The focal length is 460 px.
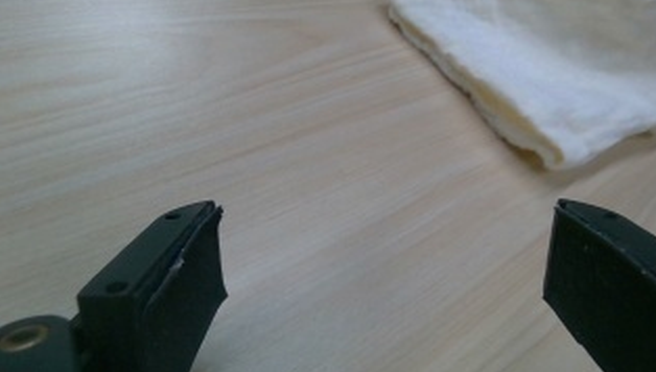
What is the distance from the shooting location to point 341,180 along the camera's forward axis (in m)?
0.175

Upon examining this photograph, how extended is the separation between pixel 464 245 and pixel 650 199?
0.422 feet

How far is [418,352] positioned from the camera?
142mm

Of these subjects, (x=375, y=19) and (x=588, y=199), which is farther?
(x=375, y=19)

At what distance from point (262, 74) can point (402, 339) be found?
12.3 cm

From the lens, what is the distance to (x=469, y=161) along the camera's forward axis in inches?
8.02

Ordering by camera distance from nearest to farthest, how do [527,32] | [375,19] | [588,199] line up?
[588,199], [375,19], [527,32]

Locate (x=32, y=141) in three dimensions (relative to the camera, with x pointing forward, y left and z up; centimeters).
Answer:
(14.7, 9.4, 1.4)

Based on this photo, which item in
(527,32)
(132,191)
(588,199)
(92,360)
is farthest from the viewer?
(527,32)

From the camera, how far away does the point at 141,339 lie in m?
0.062

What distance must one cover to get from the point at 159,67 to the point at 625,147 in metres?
0.247

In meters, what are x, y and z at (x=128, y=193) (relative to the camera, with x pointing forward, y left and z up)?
(0.146, 0.063, -0.002)

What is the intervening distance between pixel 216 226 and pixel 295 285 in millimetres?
59

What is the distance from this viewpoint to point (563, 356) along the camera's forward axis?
0.156m

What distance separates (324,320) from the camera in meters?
0.139

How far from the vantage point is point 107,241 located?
135 mm

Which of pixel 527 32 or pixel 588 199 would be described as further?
pixel 527 32

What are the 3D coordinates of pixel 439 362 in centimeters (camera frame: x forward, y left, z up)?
(14.1, -3.6, -5.6)

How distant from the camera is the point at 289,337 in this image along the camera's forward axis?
133mm

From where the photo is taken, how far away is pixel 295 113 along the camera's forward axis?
189mm

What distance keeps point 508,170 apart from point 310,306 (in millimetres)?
121

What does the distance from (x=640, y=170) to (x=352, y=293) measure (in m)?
0.195
